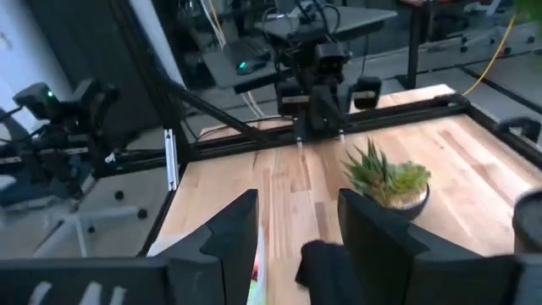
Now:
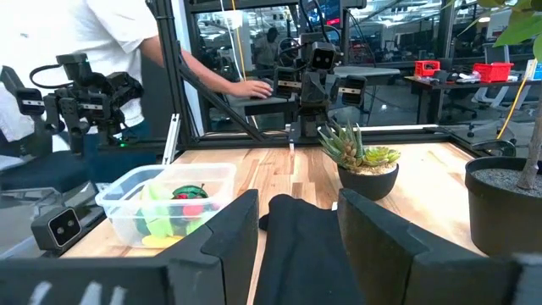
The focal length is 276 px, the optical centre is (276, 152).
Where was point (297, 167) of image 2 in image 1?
[313, 176]
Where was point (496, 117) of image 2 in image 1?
[490, 24]
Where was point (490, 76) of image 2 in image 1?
out of view
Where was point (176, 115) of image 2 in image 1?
[169, 131]
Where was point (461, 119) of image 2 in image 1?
[452, 29]
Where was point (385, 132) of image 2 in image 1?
[395, 108]
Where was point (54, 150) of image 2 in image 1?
hidden
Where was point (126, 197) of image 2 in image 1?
hidden
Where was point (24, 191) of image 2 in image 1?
[27, 204]
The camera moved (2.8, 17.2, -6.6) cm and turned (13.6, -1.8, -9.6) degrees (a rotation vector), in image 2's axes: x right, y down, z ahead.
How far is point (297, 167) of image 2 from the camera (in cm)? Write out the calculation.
Match in image 1: (313, 176)
Lens distortion: small
Corrected for the turn = (313, 176) rotated by (-13.6, 1.8, 9.6) degrees = (314, 252)
Parallax in y = 252 - 167 = 85 px
Pixels from centre = 252 - 152 = 100 px
Depth = (focal length * move down - pixels from centre * move ahead) / parallax = (276 * 17.2 - 100 * (-6.6)) / 85 = (4747.2 - (-660)) / 85 = 5407.2 / 85 = 63.6 cm
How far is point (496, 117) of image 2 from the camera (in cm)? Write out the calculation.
Match in image 1: (490, 24)
Lens distortion: small
Corrected for the turn = (490, 24) rotated by (-13.6, 1.8, 9.6) degrees = (503, 130)
Parallax in y = 130 - 117 = 13 px
Pixels from centre = 130 - 152 = -22 px
Depth = (focal length * move down - pixels from centre * move ahead) / parallax = (276 * 17.2 - (-22) * (-6.6)) / 13 = (4747.2 - 145.2) / 13 = 4602 / 13 = 354.0 cm
